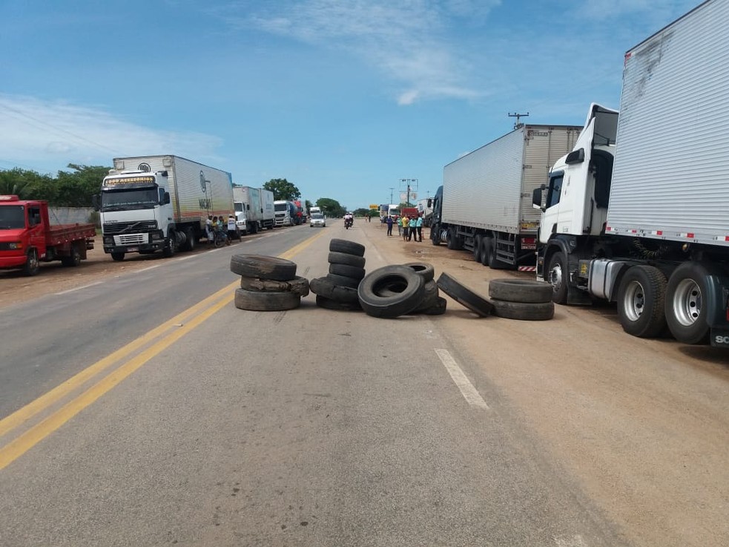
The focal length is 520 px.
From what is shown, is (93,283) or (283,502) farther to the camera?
(93,283)

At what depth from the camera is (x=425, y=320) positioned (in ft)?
28.9

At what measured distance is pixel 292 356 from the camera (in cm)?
631

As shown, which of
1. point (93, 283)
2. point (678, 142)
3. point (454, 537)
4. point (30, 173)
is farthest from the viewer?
point (30, 173)

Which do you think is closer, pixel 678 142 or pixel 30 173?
pixel 678 142

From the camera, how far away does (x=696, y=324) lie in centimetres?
663

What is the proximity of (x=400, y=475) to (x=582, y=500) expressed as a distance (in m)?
1.14

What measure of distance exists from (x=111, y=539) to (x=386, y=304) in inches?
241

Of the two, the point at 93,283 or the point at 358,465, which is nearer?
the point at 358,465

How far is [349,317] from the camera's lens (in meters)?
8.87

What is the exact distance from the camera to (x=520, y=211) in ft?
51.9

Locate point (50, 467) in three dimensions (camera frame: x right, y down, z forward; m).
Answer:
(-2.15, 1.33, 3.58)

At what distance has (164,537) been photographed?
283cm

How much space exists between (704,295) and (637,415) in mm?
2667

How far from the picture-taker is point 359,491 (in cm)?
331

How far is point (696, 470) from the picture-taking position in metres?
3.67

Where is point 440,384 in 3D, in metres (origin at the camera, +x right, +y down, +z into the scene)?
(0.78, 1.14, 5.40)

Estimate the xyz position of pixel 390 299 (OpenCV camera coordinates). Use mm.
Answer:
(432, 432, 8702)

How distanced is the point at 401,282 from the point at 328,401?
4.91 meters

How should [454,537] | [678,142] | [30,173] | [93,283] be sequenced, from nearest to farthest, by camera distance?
[454,537] < [678,142] < [93,283] < [30,173]

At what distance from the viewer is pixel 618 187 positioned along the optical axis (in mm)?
8834

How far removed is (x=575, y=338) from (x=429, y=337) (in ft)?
7.32

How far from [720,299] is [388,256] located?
16.1 metres
